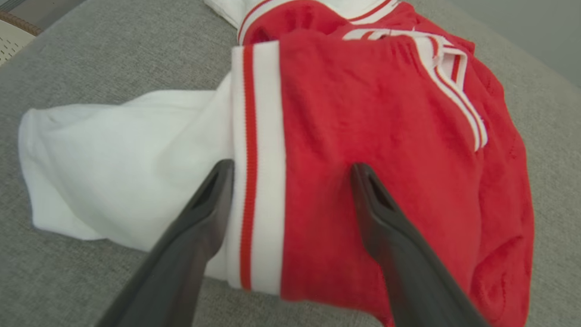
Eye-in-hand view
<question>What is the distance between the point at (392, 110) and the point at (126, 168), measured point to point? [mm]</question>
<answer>Around 88 mm.</answer>
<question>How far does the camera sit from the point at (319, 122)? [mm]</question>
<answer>Around 80 mm.</answer>
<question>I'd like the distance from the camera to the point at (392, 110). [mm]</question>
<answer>Around 96 mm.</answer>
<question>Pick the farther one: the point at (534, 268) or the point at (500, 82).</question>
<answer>The point at (500, 82).</answer>
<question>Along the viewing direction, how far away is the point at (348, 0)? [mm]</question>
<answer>Around 201 mm.</answer>
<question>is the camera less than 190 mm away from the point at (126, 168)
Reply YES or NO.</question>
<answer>YES.</answer>
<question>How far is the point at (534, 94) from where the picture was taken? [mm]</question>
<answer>Around 236 mm.</answer>
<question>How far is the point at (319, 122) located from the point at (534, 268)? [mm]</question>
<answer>Around 171 mm.</answer>
